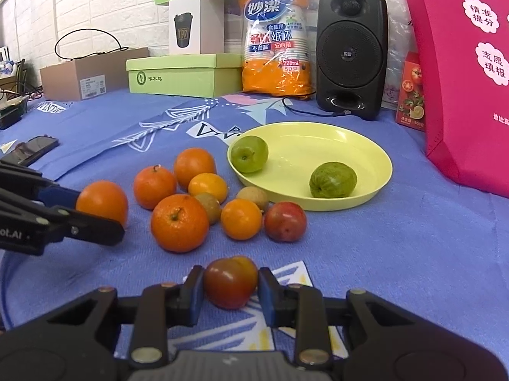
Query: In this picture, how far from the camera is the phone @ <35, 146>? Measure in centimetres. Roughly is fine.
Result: 42 centimetres.
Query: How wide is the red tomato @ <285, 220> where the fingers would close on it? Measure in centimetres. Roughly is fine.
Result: 3 centimetres.
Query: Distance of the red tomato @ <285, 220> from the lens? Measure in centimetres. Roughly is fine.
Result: 21 centimetres.
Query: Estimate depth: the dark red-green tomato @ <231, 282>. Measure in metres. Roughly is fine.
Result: 0.13 metres.
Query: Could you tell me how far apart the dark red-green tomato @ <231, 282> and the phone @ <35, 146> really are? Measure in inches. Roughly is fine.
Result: 19 inches.
